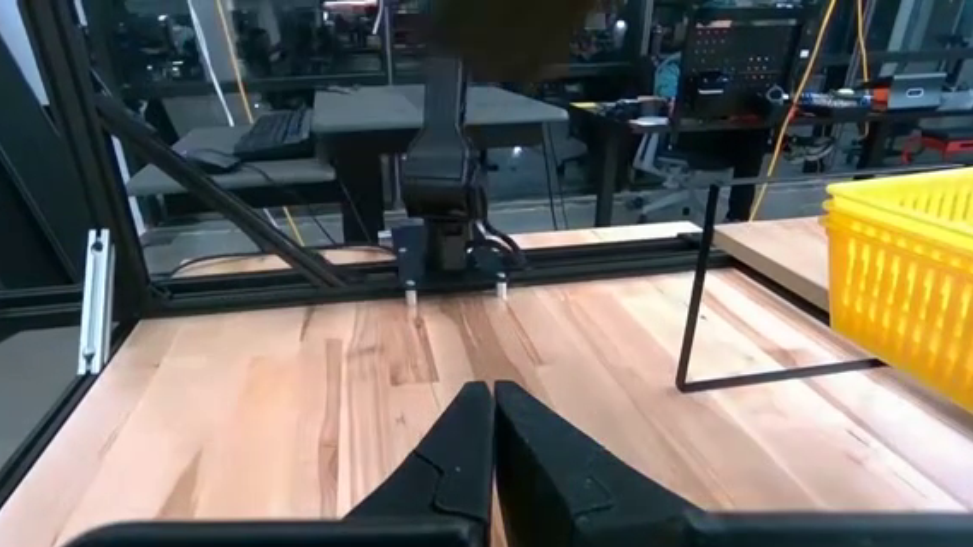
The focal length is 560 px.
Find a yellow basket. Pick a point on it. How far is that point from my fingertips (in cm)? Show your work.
Where the fingertips would meet: at (504, 406), depth ≈ 10.9 cm
Yellow basket: at (902, 224), depth ≈ 22.4 cm
Forward = object depth - fingertip depth = 22.4 - 10.9 = 11.5 cm
Right of the fingertips ≈ 17.3 cm
Down from the fingertips ≈ -5.4 cm
Distance = sqrt(forward^2 + right^2 + down^2) = sqrt(11.5^2 + 17.3^2 + (-5.4)^2) = 21.5 cm
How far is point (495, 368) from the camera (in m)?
0.511
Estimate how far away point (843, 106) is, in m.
2.612
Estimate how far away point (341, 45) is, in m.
3.307
